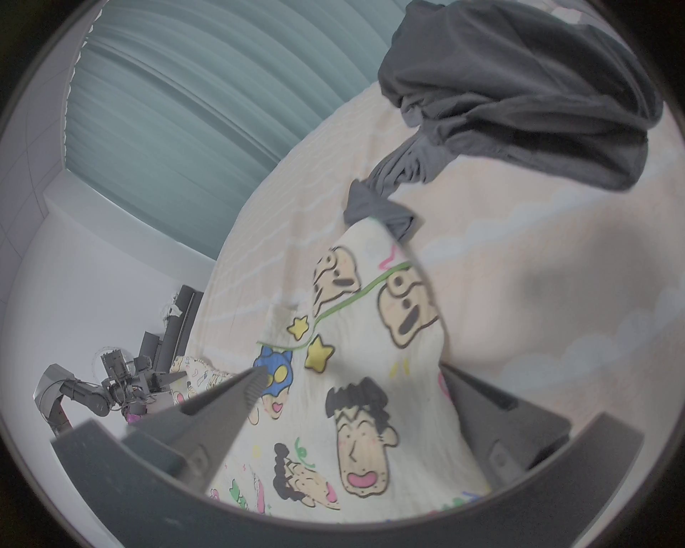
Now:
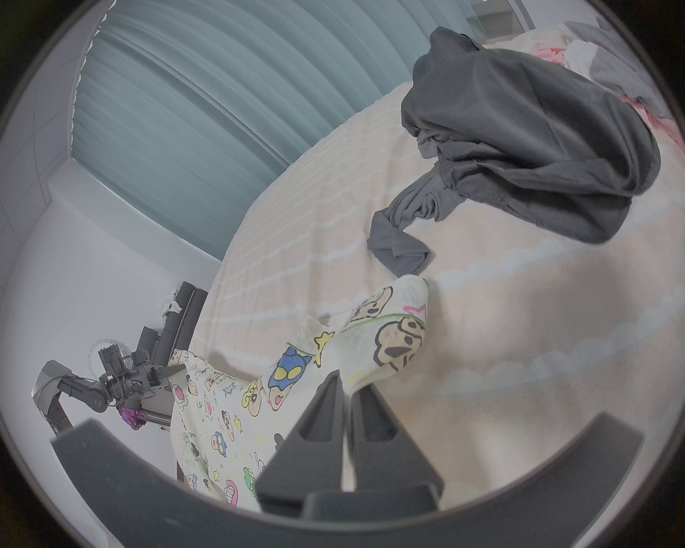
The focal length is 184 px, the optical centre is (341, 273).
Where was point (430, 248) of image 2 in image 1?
[417, 212]
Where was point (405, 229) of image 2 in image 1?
[388, 197]
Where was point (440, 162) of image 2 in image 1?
[425, 123]
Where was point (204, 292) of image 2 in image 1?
[202, 294]
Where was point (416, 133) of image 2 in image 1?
[399, 101]
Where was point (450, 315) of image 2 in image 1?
[445, 292]
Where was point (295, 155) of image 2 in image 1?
[286, 150]
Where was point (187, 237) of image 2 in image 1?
[184, 240]
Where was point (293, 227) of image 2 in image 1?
[277, 216]
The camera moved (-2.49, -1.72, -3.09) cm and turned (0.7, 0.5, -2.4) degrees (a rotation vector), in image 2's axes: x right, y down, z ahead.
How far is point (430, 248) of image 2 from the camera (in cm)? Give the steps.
Same point in image 1: (417, 212)
Lens distortion: small
Corrected for the turn = (417, 212) rotated by (-0.7, -0.5, 2.4) degrees = (417, 218)
Shift in y = 218 - 248 = -30 px
Pixels from centre = 218 - 273 = -55 px
Depth = (focal length · move down - pixels from centre · move ahead) / shift = (184 · (-1.72) - (-55) · (-3.09)) / (-30) = (-316.48 - 169.95) / (-30) = -486.43 / (-30) = 16.2 cm
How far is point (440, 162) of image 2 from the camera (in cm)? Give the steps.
Same point in image 1: (425, 123)
Lens distortion: too large to triangulate
Depth ≈ 17.7 cm
